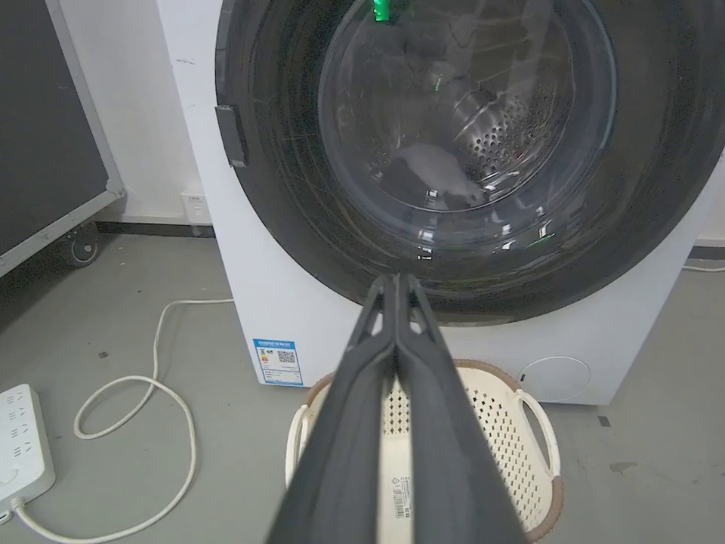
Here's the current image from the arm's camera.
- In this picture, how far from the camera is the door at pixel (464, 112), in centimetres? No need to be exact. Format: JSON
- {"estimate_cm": 41}
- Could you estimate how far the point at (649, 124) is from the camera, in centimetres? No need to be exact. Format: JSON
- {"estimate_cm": 31}
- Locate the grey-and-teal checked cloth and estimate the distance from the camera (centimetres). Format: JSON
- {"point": null, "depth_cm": null}
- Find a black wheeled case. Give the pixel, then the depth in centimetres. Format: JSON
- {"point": [4, 151], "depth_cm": 82}
